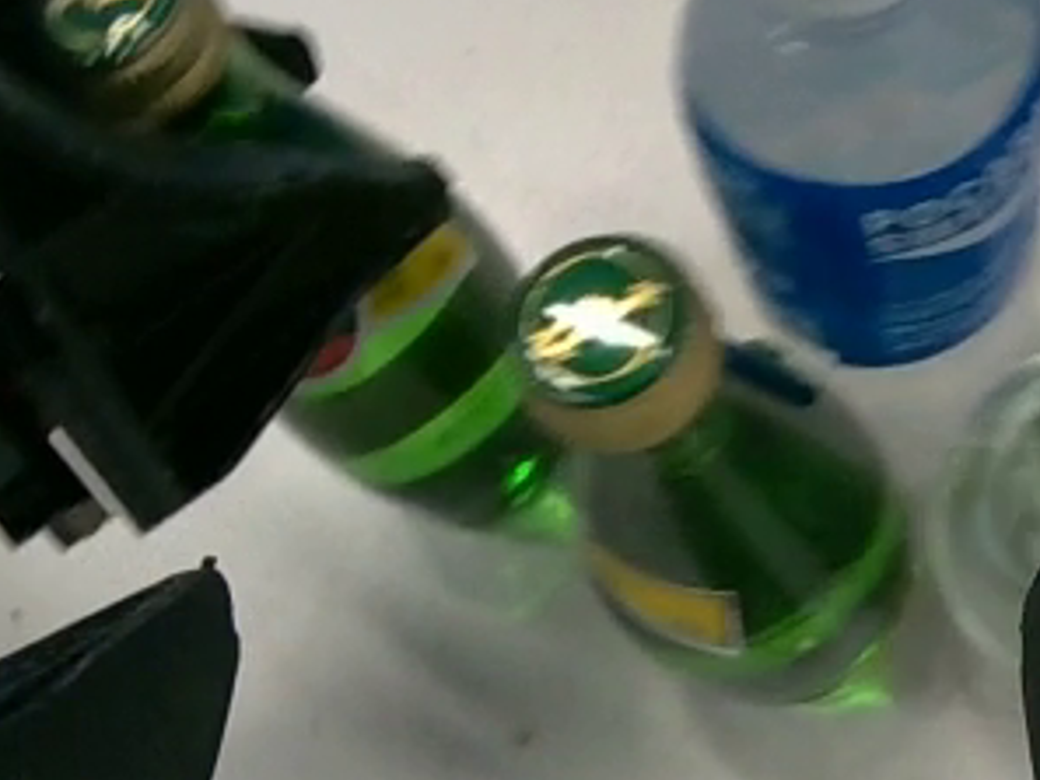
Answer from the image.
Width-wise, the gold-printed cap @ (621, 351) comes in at 0.03 m.
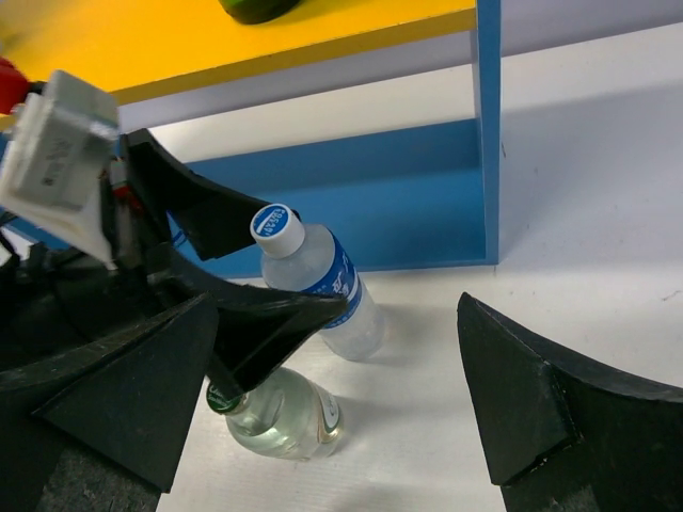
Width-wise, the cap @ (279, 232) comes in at 0.03 m.
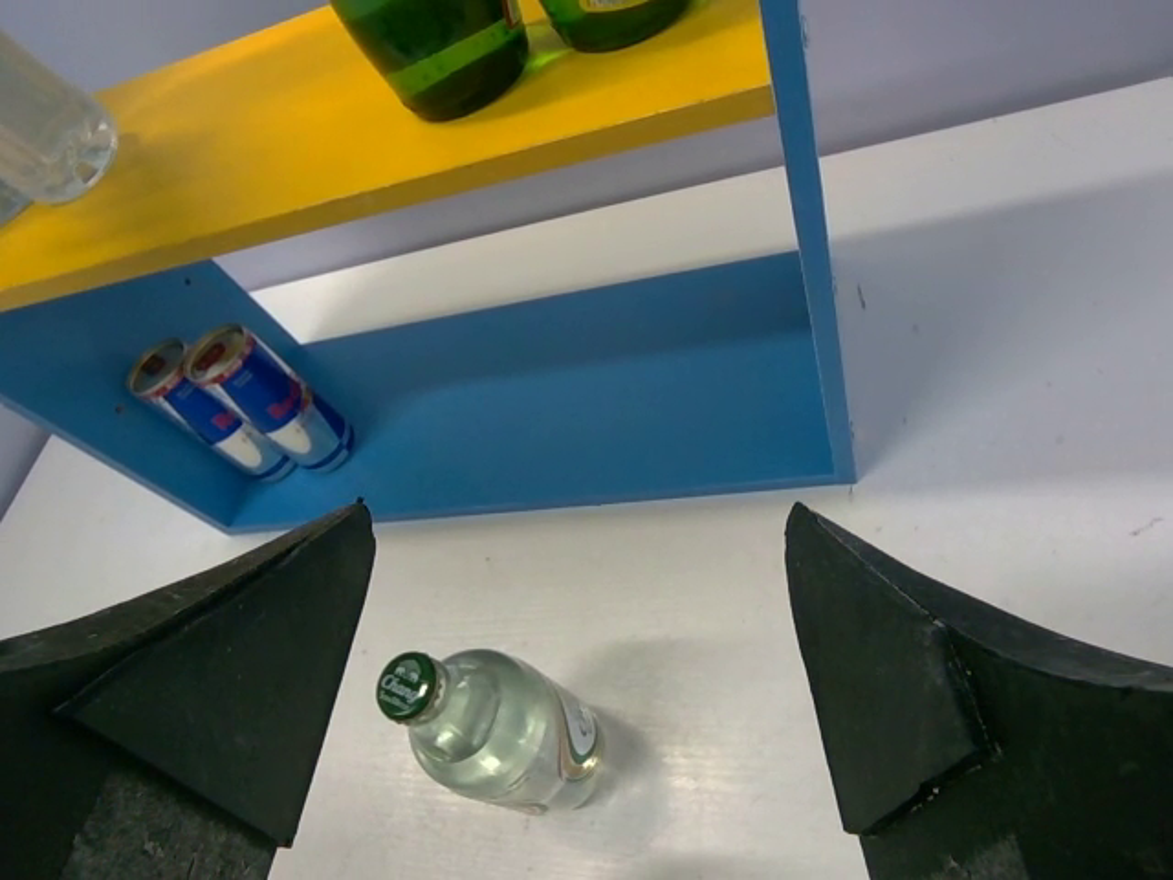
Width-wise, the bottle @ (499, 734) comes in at 0.06 m.
